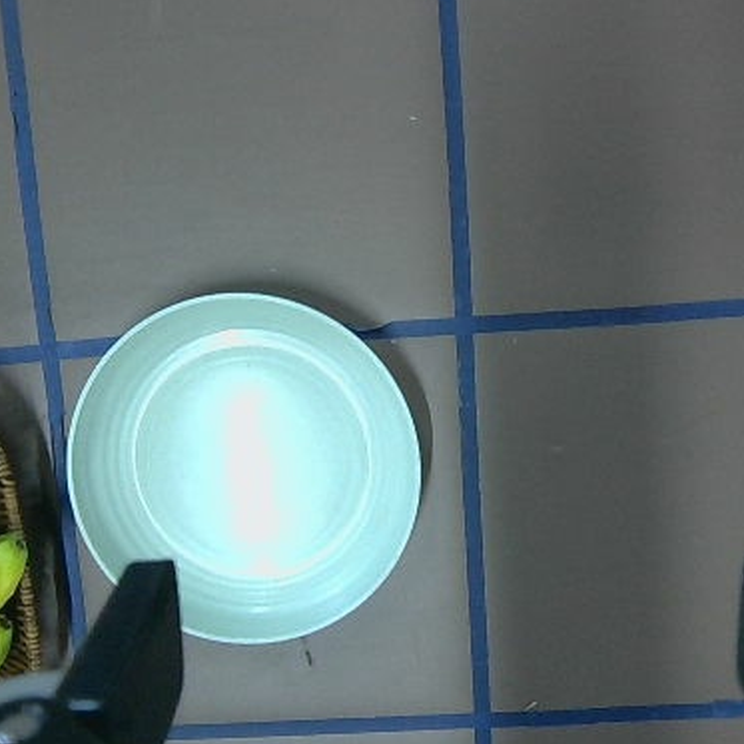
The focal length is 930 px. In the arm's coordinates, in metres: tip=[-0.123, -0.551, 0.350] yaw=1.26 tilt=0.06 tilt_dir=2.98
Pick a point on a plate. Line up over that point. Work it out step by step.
Plate: pixel (244, 449)
Spot straight below the gripper: (433, 324)
Gap right in the picture ~ -0.108 m
Gap up in the picture ~ -0.069 m
Picture right, in the arm's axes = (cos(yaw), sin(yaw)) = (cos(1.26), sin(1.26)) = (0.306, 0.952)
Picture up, in the arm's axes = (-sin(yaw), cos(yaw)) = (-0.952, 0.306)
Move = gap right * picture right + gap up * picture up = -0.108 * (0.306, 0.952) + (-0.069) * (-0.952, 0.306) = (0.033, -0.124) m
New position = tip + move = (-0.123, -0.551) + (0.033, -0.124) = (-0.090, -0.675) m
Length of the move = sqrt(0.033**2 + (-0.124)**2) = 0.128 m
Lined up before the move (within 0.02 m)? 0.128 >= 0.02, so no
